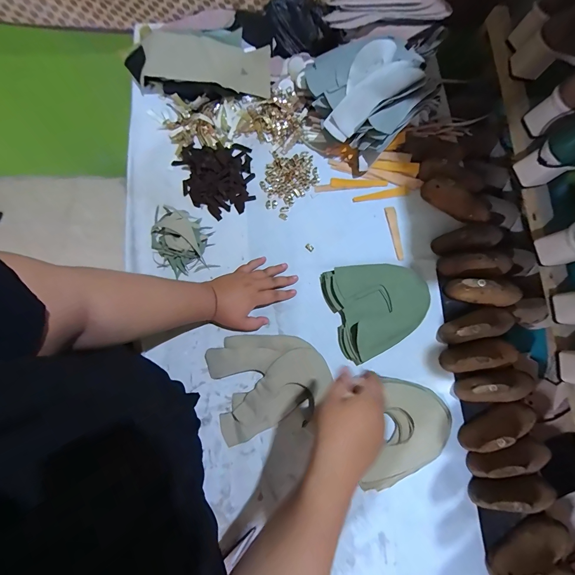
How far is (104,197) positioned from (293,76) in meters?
1.327

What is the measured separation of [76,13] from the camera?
0.762 meters

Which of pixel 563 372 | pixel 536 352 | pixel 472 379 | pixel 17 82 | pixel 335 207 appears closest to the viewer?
pixel 563 372

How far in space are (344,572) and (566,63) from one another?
0.912 metres

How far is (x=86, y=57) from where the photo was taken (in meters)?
0.906

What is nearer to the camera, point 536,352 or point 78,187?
point 536,352

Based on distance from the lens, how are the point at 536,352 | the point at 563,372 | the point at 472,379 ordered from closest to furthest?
the point at 563,372 → the point at 472,379 → the point at 536,352

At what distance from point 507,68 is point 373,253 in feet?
1.351

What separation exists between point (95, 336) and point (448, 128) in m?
0.736

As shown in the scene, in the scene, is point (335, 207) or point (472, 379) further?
point (335, 207)

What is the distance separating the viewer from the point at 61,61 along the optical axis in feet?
2.985

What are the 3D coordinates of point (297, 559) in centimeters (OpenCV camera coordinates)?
(1.0, 26.7, 29.3)

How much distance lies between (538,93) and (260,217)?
554mm

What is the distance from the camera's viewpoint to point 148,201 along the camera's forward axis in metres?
0.586

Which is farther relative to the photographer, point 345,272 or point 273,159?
point 273,159

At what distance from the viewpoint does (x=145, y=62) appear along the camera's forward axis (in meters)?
0.634

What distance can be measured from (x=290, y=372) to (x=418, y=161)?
1.565 feet

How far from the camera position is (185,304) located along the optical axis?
445 mm

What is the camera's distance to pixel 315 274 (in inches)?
22.42

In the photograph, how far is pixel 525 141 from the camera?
1.721 ft

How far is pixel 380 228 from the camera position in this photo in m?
0.598

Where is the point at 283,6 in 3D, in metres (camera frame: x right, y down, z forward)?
(-0.007, -0.587, 0.623)

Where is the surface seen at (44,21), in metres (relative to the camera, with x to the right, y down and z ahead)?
(-0.623, -0.683, 0.766)
